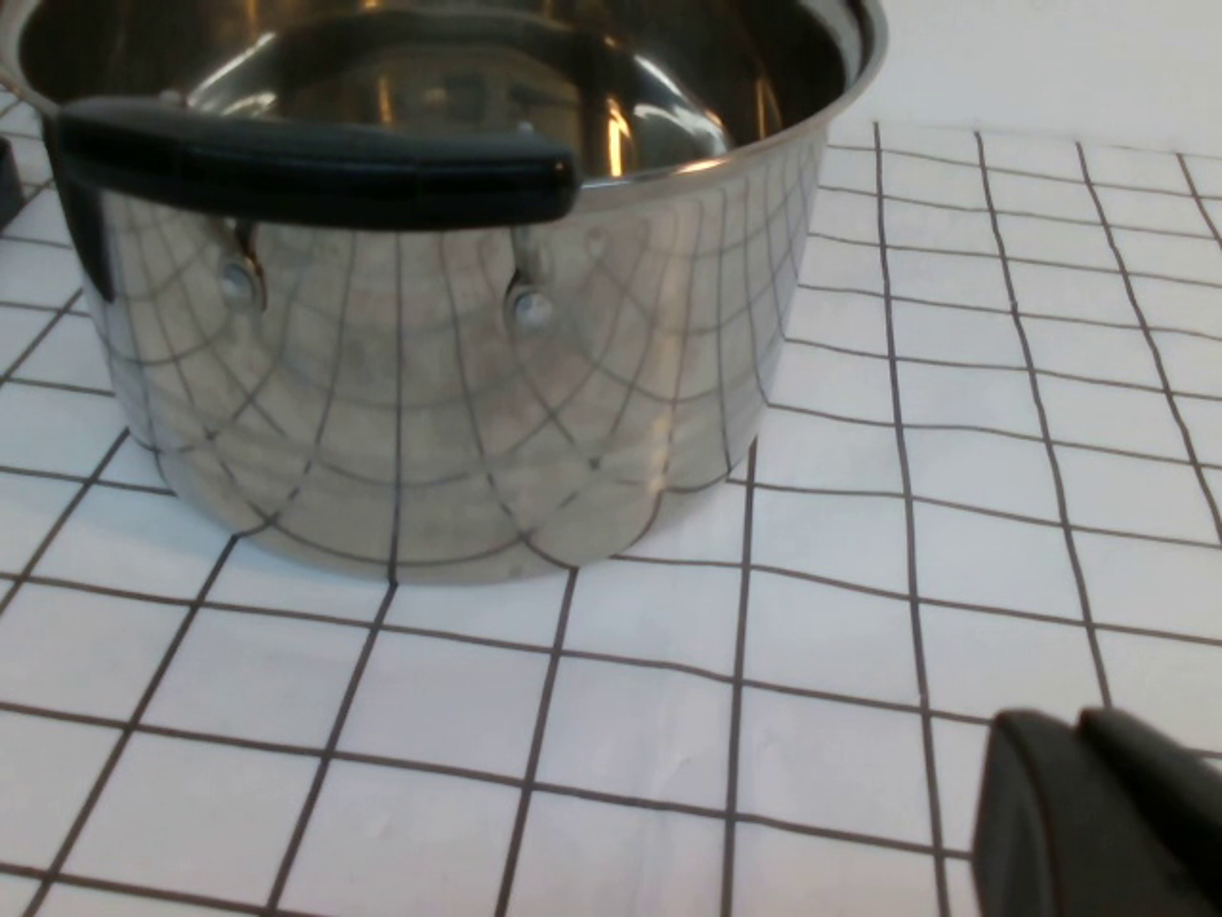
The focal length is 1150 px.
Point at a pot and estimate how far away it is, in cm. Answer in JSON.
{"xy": [443, 268], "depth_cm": 23.8}
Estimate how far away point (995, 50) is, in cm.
50.1
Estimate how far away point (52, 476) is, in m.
0.338
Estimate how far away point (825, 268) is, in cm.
44.3
